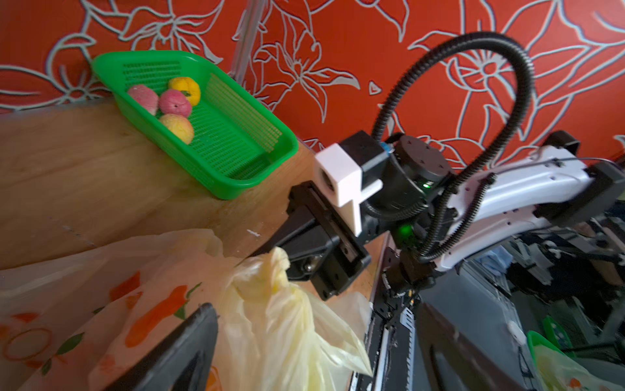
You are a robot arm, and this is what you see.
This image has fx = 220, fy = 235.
- Figure out the length of the green basket @ (244,141). Report lengths in meters. Digits only.
= 0.372
- what depth is the yellow fruit @ (185,84) at
Report lengths in meters. Digits only.
= 0.539
